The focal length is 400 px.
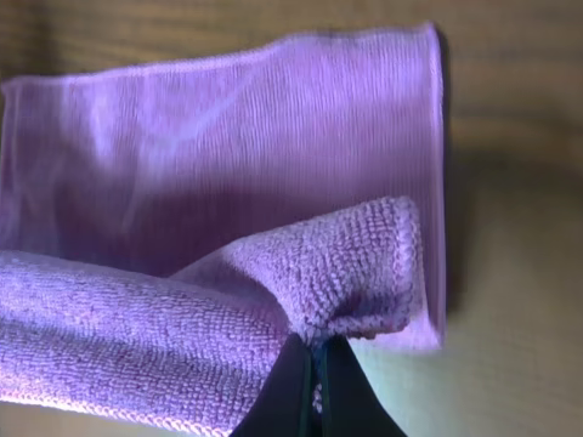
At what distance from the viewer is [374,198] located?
183 mm

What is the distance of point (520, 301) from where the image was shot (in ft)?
0.516

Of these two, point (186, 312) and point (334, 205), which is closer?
point (186, 312)

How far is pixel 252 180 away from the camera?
209mm

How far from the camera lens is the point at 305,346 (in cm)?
8.3

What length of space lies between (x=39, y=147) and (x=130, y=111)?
82 mm

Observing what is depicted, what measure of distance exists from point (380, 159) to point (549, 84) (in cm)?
7.5

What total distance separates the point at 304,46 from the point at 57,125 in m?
0.179

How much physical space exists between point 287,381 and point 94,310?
0.336 feet

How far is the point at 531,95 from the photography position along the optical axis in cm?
15.9

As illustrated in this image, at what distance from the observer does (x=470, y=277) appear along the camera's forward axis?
0.165 metres

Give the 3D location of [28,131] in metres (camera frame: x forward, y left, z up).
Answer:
(0.281, 0.183, 0.061)

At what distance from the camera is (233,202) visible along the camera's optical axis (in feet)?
0.698

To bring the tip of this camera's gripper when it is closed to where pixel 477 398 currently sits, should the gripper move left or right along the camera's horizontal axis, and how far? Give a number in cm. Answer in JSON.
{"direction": "right", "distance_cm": 7.5}

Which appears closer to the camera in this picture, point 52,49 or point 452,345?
point 452,345

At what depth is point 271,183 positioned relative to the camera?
205 millimetres

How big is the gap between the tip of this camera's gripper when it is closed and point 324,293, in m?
0.017

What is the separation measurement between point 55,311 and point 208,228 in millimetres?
86

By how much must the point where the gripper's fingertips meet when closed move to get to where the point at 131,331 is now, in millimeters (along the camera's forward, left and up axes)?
(42, 58, -4)

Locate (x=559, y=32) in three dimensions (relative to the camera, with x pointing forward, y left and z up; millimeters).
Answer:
(155, -110, 77)

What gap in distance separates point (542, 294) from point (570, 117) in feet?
0.238

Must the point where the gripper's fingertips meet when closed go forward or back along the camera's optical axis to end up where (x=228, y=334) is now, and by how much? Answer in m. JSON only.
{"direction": "forward", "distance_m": 0.028}

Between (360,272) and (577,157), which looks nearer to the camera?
(360,272)

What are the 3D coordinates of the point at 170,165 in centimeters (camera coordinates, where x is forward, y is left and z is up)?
(23.0, 6.9, 3.0)

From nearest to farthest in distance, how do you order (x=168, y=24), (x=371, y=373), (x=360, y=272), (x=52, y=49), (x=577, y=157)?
(x=360, y=272) → (x=577, y=157) → (x=371, y=373) → (x=168, y=24) → (x=52, y=49)

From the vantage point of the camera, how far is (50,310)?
150 mm

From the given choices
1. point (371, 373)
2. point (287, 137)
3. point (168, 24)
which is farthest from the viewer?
point (168, 24)
